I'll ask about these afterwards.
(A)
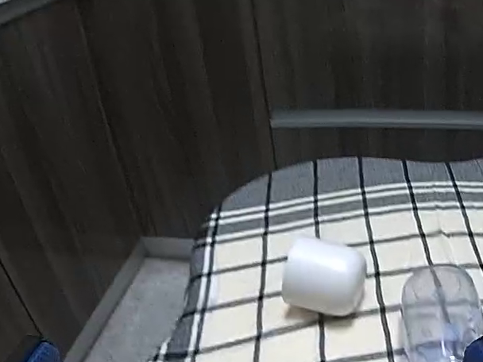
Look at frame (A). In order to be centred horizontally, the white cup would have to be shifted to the left.
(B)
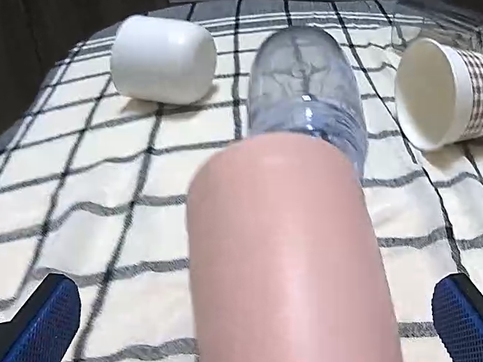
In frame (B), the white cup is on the left.
